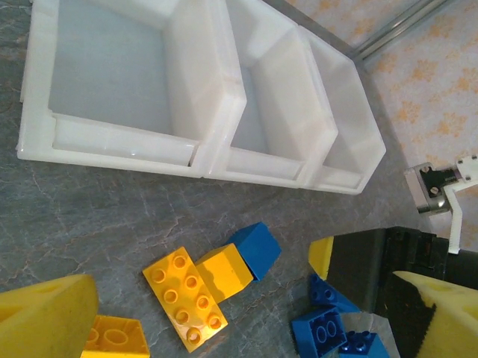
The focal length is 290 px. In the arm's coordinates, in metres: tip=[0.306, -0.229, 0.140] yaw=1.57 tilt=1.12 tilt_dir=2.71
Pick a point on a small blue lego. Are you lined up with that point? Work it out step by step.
Small blue lego: at (364, 344)
Going straight down, the gripper lands at: (112, 312)
Gap right in the image ≈ 0.238 m
Gap up in the image ≈ -0.019 m
Image right, in the arm's axes = (cos(yaw), sin(yaw)) = (cos(1.57), sin(1.57)) = (0.001, 1.000)
Image up, in the arm's axes = (-sin(yaw), cos(yaw)) = (-1.000, 0.001)
Move = gap right · image right + gap up · image up = 0.238 · (0.001, 1.000) + (-0.019) · (-1.000, 0.001) = (0.019, 0.238) m
New position = tip + move = (0.306, -0.229) + (0.019, 0.238) = (0.325, 0.009) m
Length of the move = √(0.019² + 0.238²) = 0.239 m
Lined up (within 0.02 m)? 0.239 ≥ 0.02, so no
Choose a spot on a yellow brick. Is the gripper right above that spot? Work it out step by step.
Yellow brick: at (226, 275)
Going straight down, the gripper lands at: (112, 312)
Gap right in the image ≈ 0.070 m
Gap up in the image ≈ 0.027 m
Image right, in the arm's axes = (cos(yaw), sin(yaw)) = (cos(1.57), sin(1.57)) = (0.001, 1.000)
Image up, in the arm's axes = (-sin(yaw), cos(yaw)) = (-1.000, 0.001)
Move = gap right · image right + gap up · image up = 0.070 · (0.001, 1.000) + 0.027 · (-1.000, 0.001) = (-0.027, 0.070) m
New position = tip + move = (0.306, -0.229) + (-0.027, 0.070) = (0.279, -0.159) m
Length of the move = √((-0.027)² + 0.070²) = 0.075 m
Lined up (within 0.02 m)? 0.075 ≥ 0.02, so no
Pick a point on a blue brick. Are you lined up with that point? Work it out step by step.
Blue brick: at (259, 250)
Going straight down, the gripper lands at: (112, 312)
Gap right in the image ≈ 0.100 m
Gap up in the image ≈ 0.050 m
Image right, in the arm's axes = (cos(yaw), sin(yaw)) = (cos(1.57), sin(1.57)) = (0.001, 1.000)
Image up, in the arm's axes = (-sin(yaw), cos(yaw)) = (-1.000, 0.001)
Move = gap right · image right + gap up · image up = 0.100 · (0.001, 1.000) + 0.050 · (-1.000, 0.001) = (-0.050, 0.100) m
New position = tip + move = (0.306, -0.229) + (-0.050, 0.100) = (0.256, -0.129) m
Length of the move = √((-0.050)² + 0.100²) = 0.112 m
Lined up (within 0.02 m)? 0.112 ≥ 0.02, so no
